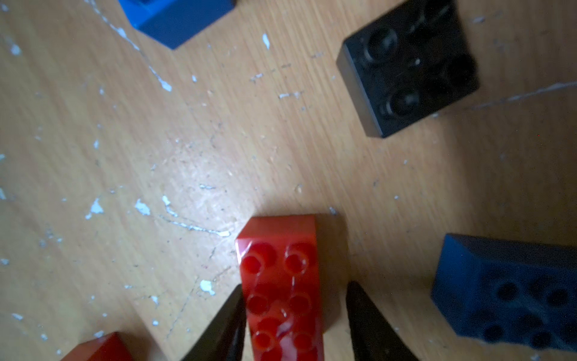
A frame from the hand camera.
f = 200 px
Input: How much should the claw move across and up or down to aim at the black square brick at (x=406, y=68), in m?
Output: Right 0.033 meters, up 0.088 meters
Input: What left/right and up/down correction puts the blue oblong brick at (x=505, y=291) dead ahead of the jaws, in m?
Output: Right 0.078 meters, up 0.021 meters
Input: Lining up with the oblong red brick at (x=281, y=268) — what's the left/right and up/down move for the gripper, in m?
Output: Left 0.004 meters, up 0.026 meters
